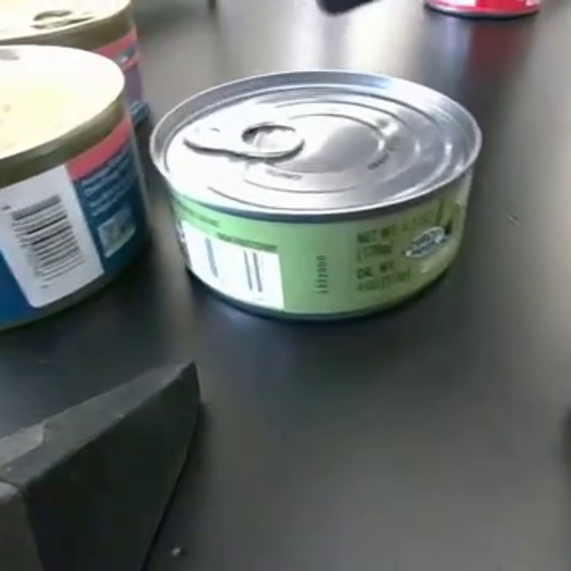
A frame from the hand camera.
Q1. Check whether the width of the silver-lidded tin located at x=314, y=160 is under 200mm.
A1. Yep.

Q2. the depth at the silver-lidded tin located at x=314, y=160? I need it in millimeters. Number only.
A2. 121

